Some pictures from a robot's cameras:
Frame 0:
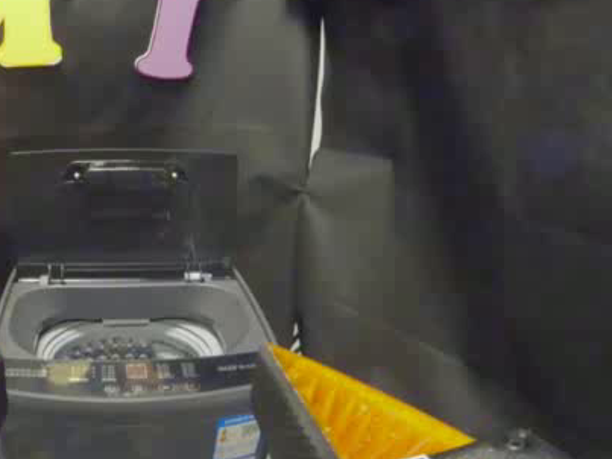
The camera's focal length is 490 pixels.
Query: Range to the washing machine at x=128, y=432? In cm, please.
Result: That's 50.8 cm.
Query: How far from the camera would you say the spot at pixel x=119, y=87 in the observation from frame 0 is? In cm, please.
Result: Close to 100.3 cm.
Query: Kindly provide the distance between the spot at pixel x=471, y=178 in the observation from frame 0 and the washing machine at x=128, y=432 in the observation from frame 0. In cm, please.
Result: About 68.4 cm.
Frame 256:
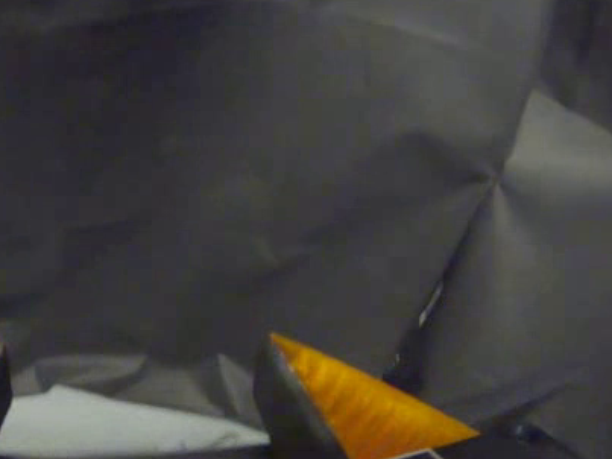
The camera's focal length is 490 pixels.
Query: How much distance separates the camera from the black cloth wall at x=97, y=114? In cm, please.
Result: Depth: 44.6 cm.
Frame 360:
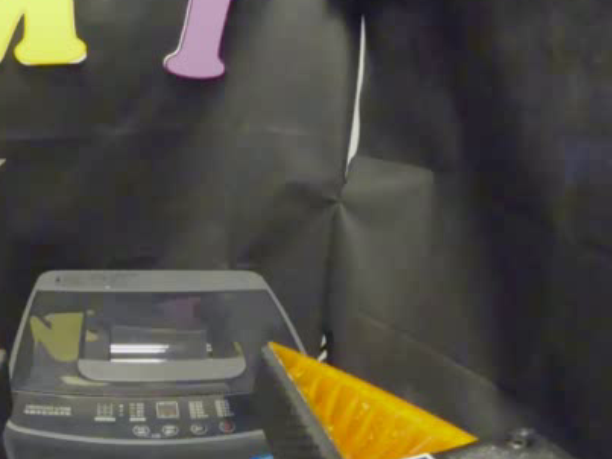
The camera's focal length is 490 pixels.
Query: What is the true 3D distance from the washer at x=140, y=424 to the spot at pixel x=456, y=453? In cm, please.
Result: Straight line: 47.9 cm.
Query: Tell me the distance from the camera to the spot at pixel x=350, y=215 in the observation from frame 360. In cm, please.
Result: The camera is 113.8 cm from the spot at pixel x=350, y=215 in the observation from frame 360.
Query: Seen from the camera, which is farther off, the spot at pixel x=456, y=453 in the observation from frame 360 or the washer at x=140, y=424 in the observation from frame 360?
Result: The washer at x=140, y=424 in the observation from frame 360 lies farther out.
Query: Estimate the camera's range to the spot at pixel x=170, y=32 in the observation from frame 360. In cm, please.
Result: Close to 92.8 cm.
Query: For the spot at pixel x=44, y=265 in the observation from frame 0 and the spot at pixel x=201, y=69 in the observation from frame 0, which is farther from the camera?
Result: It's the spot at pixel x=201, y=69 in the observation from frame 0.
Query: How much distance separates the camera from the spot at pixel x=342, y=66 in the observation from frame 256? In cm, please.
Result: About 49.3 cm from the camera.
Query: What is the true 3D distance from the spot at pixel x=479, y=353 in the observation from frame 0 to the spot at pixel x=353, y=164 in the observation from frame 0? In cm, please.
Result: Somewhere around 55.1 cm.
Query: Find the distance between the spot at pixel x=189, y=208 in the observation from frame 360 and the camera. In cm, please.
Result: Around 112.8 cm.
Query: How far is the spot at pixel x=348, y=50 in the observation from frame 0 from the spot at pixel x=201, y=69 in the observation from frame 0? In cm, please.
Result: Best guess: 35.9 cm.
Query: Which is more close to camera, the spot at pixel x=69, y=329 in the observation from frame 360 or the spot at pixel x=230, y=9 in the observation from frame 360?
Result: The spot at pixel x=69, y=329 in the observation from frame 360 is nearer the lens.
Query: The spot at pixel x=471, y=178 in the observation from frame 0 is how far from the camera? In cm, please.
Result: The depth is 82.0 cm.
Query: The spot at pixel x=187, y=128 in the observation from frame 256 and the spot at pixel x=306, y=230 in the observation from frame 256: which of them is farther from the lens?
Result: That would be the spot at pixel x=306, y=230 in the observation from frame 256.
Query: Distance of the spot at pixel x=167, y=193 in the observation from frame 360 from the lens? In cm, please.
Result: 109.2 cm from the camera.
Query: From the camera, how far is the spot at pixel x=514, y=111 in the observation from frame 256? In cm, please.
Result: I'd say 52.3 cm.
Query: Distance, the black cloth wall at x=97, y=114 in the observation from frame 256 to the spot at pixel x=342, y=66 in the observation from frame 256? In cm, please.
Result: approx 26.4 cm
